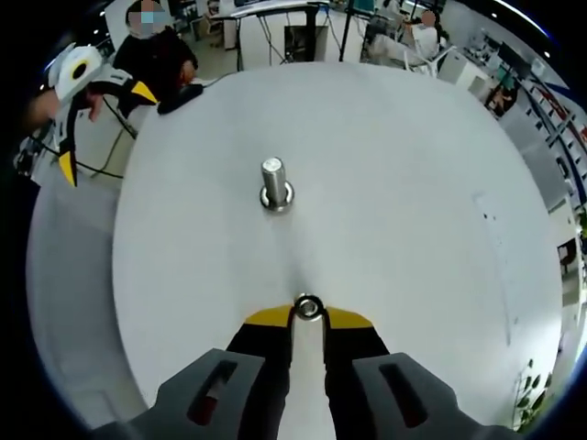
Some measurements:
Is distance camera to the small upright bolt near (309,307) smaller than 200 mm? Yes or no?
Yes.
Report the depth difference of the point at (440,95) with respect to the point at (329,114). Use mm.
87 mm.
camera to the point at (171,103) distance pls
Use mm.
275 mm.
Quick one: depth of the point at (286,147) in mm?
248 mm.
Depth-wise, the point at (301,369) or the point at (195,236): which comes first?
The point at (301,369).
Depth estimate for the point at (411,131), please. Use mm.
276 mm.
